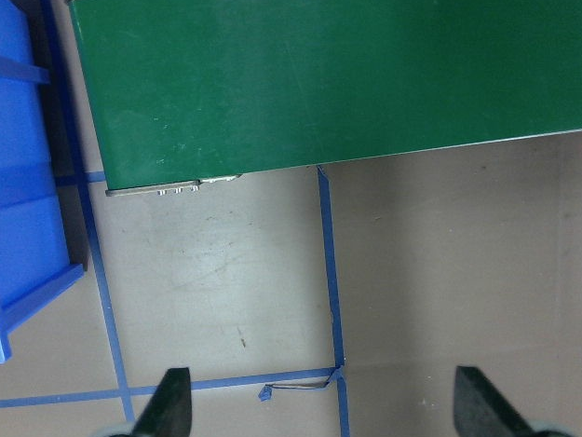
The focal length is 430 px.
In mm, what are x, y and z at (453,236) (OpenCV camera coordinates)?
(168, 18, 446)

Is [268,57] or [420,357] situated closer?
[268,57]

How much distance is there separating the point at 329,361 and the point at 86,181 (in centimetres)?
31.5

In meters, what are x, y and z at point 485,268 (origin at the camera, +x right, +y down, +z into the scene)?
(0.205, 0.053, 0.453)

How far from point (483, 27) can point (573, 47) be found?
0.244 feet

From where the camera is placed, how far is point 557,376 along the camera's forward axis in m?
0.48

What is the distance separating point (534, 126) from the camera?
0.35m

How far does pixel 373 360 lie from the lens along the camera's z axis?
473 mm

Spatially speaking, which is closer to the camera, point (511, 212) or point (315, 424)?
point (511, 212)

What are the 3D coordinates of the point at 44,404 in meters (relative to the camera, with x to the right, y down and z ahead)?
(-0.275, 0.208, 0.480)

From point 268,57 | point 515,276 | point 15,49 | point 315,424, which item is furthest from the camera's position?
point 315,424

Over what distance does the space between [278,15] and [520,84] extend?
0.658 ft

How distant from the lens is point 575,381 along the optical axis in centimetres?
48.0

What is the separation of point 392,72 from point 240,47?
0.12 meters

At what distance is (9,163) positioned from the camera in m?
0.36

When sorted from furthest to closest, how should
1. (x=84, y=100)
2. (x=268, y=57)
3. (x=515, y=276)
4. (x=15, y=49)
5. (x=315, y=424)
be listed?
(x=315, y=424) > (x=515, y=276) > (x=84, y=100) > (x=15, y=49) > (x=268, y=57)

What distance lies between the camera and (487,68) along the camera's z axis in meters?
0.34

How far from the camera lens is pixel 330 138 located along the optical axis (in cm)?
35.4

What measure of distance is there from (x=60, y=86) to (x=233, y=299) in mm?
268

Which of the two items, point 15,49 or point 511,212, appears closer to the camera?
point 15,49

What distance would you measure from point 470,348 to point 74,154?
18.16 inches

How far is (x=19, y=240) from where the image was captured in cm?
36.1

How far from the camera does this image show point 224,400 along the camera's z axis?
1.578 ft
